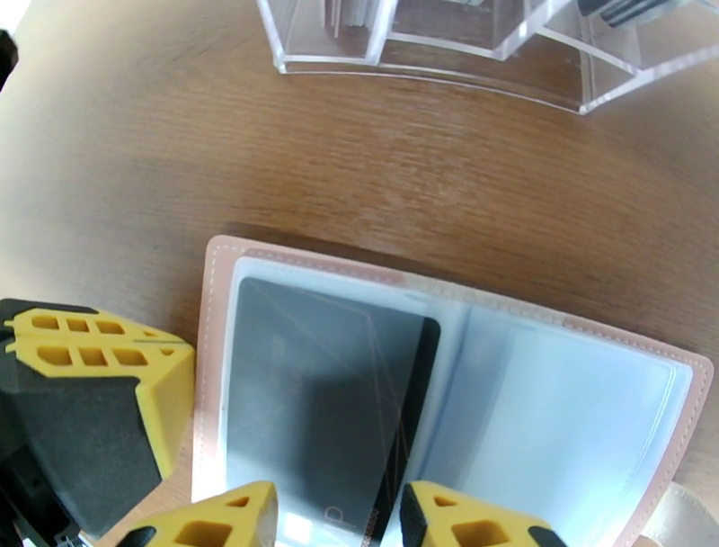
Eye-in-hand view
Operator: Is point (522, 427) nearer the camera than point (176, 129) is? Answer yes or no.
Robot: Yes.
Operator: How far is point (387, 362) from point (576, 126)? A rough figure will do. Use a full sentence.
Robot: The Euclidean distance from point (387, 362) to point (576, 126) measures 0.08 meters.
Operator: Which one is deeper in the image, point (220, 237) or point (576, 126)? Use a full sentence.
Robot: Of point (576, 126) and point (220, 237), the one with the larger depth is point (220, 237).
